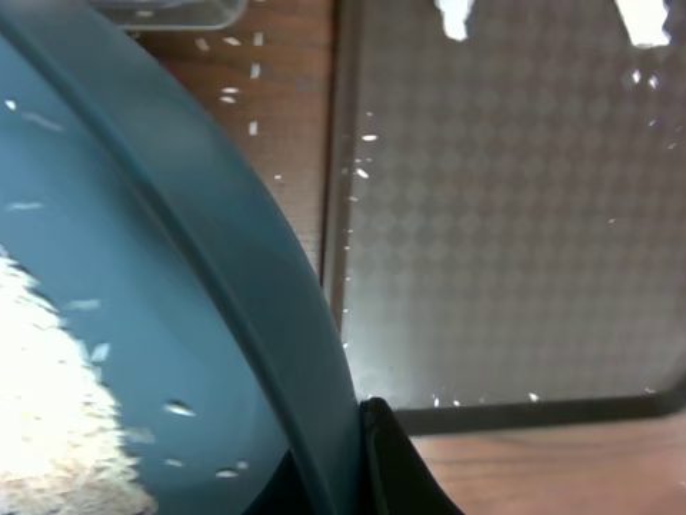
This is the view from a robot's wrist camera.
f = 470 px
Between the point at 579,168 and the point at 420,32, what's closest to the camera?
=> point at 420,32
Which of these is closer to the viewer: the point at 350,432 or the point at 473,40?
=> point at 350,432
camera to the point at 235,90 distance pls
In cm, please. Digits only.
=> 23.4
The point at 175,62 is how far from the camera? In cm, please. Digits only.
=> 22.4
